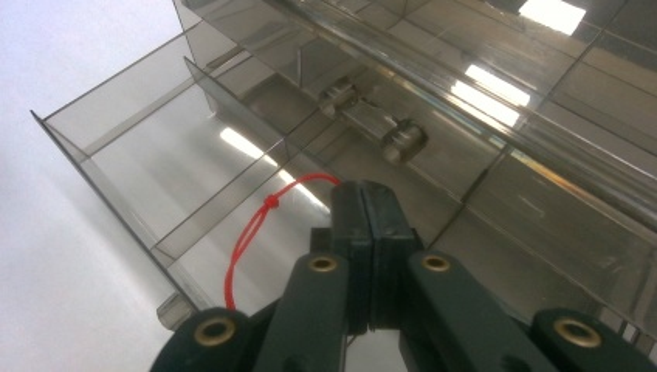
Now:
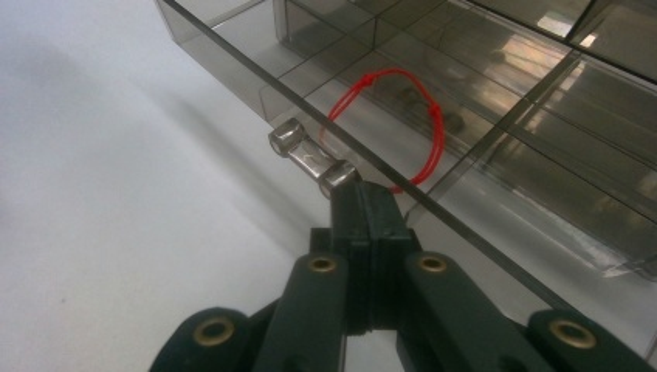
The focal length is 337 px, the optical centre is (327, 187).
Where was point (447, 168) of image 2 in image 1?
hidden
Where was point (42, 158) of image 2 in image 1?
out of view
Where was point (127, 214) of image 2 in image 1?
[38, 344]
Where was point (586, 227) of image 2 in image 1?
hidden
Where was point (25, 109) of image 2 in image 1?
out of view
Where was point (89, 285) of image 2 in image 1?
out of view
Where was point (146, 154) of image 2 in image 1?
[63, 266]
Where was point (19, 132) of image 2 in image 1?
out of view
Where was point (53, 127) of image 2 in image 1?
out of view
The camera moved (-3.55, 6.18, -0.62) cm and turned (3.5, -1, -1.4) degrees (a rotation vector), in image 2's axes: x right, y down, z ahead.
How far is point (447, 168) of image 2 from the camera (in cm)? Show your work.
In image 1: hidden, so can't triangulate
Depth by eye ~ 17.0 cm
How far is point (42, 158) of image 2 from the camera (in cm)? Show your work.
In image 1: out of view, so can't triangulate
Depth by eye ~ 16.5 cm
